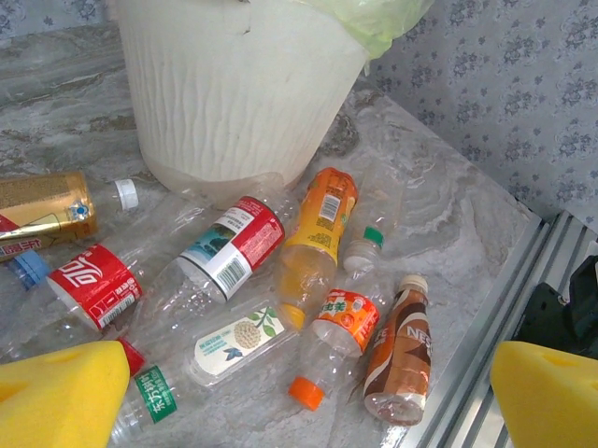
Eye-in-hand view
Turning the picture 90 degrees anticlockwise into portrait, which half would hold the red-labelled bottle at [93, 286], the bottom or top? Bottom.
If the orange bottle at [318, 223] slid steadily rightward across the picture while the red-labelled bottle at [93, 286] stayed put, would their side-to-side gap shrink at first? No.
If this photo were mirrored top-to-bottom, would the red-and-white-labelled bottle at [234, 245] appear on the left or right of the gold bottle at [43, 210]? Right.
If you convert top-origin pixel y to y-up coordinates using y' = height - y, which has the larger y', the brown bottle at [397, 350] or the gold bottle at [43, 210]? The gold bottle.
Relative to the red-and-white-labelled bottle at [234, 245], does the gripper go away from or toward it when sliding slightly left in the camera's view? Toward.
